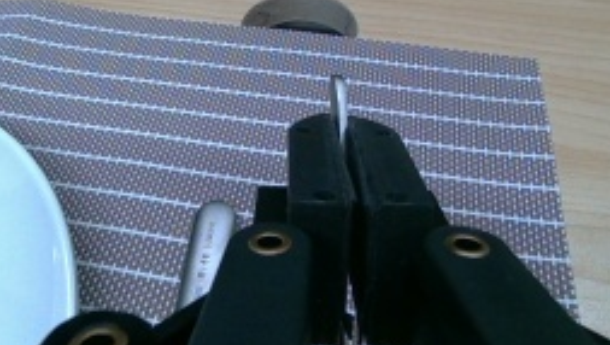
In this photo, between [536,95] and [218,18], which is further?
[218,18]

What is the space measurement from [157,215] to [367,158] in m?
0.101

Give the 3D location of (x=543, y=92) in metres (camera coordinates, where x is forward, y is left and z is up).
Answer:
(0.200, -0.091, 0.031)

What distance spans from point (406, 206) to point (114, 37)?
7.15 inches

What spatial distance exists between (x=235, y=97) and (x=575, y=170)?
123 mm

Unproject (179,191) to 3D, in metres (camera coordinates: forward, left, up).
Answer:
(0.175, 0.042, -0.006)

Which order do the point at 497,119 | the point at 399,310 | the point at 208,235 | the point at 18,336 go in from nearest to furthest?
the point at 399,310
the point at 18,336
the point at 208,235
the point at 497,119

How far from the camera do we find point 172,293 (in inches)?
6.16

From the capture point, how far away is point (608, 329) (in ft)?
0.495

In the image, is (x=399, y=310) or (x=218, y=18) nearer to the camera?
(x=399, y=310)

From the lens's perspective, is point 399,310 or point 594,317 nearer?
point 399,310

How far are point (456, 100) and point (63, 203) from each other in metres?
0.144

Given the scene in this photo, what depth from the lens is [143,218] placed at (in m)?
0.170

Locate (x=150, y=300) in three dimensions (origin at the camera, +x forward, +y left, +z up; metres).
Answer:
(0.155, 0.045, -0.037)

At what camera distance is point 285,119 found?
0.193 meters

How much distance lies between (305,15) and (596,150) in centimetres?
12.6

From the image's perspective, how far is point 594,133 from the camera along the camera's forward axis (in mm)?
190

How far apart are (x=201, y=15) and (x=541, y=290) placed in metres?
0.197

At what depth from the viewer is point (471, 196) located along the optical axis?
6.88 inches

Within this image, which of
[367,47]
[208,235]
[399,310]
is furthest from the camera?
[367,47]

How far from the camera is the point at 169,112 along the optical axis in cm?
19.5

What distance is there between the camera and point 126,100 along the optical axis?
0.198 meters

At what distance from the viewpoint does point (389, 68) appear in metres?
0.207
